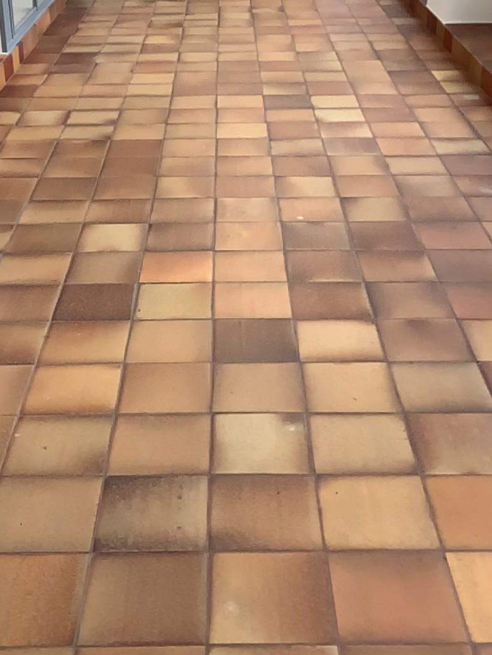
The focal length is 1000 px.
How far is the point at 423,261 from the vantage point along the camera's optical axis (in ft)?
11.3

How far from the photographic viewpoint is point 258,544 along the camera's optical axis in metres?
2.20

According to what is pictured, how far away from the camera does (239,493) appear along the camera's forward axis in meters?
2.35

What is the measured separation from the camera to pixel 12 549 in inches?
85.6

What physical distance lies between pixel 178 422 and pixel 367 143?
2.30 metres

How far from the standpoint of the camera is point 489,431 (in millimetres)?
2568

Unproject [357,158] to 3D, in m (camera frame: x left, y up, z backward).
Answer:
(-0.49, 0.74, -4.34)

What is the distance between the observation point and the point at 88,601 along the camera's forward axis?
2047 mm

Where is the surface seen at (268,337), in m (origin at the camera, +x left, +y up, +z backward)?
(-0.06, -0.03, -2.97)

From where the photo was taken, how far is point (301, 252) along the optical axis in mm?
3492

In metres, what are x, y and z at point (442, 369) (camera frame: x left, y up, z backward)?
(-0.55, -0.12, -2.82)

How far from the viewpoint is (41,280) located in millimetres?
3287

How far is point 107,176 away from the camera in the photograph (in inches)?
163

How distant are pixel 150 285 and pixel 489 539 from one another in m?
1.46
